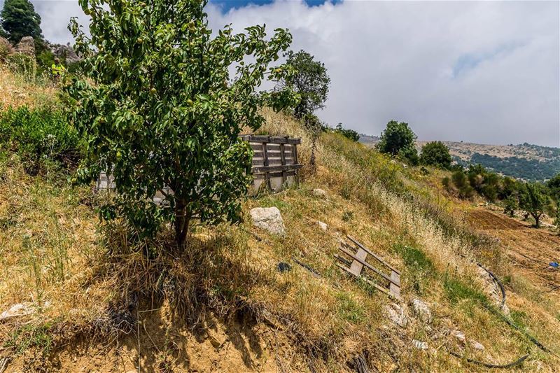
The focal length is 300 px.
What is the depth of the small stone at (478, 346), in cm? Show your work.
Edge pixels: (470, 342), (485, 349)
Real span ≈ 23.8 cm
Span in pixels = √((485 − 470)² + (349 − 342)²) = 17 px
Depth = focal length × real span ÷ span in pixels = 300 × 23.8 ÷ 17 = 420.0 cm
